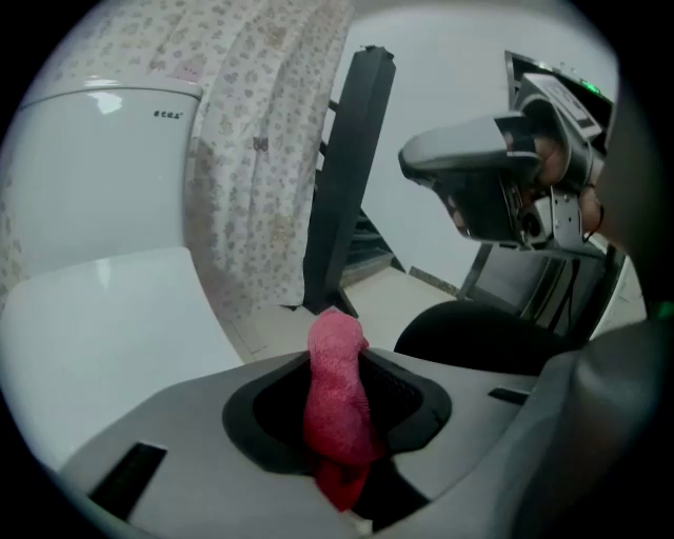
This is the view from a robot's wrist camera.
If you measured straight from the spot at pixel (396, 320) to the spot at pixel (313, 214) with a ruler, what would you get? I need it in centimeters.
about 87.3 cm
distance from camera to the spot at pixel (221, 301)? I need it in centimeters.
about 54.7 cm
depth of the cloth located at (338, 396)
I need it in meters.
about 0.080 m
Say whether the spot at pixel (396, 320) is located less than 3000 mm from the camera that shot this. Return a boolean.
true
